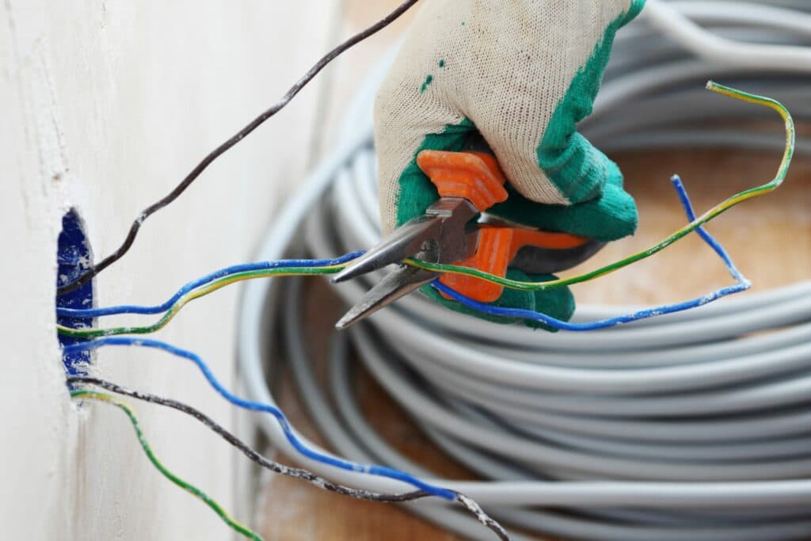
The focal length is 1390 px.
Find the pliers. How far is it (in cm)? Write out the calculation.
Position in the image: (462, 235)
Opposite edges: (333, 279), (603, 242)
Size in the image = √((603 − 333)² + (279 − 242)²) = 273 px
Actual size ≈ 10.5 cm
Depth = focal length × actual size ÷ size in the image = 1390 × 10.5 ÷ 273 = 53.5 cm
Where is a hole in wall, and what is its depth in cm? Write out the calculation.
Position in the image: (78, 298)
Opposite edges: (72, 208), (75, 374)
Size in the image = √((75 − 72)² + (374 − 208)²) = 166 px
Actual size ≈ 6.0 cm
Depth = focal length × actual size ÷ size in the image = 1390 × 6.0 ÷ 166 = 50.2 cm
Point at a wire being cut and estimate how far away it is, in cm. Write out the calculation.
Position in the image: (562, 325)
Opposite edges: (62, 331), (783, 177)
Size in the image = √((783 − 62)² + (331 − 177)²) = 737 px
Actual size ≈ 27.5 cm
Depth = focal length × actual size ÷ size in the image = 1390 × 27.5 ÷ 737 = 51.9 cm
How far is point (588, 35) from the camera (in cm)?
52.0
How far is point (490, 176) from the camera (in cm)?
54.2
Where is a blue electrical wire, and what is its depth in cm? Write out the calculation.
Position in the image: (264, 408)
Opposite edges: (66, 346), (452, 499)
Size in the image = √((452 − 66)² + (499 − 346)²) = 415 px
Actual size ≈ 16.7 cm
Depth = focal length × actual size ÷ size in the image = 1390 × 16.7 ÷ 415 = 55.9 cm
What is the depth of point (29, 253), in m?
0.453
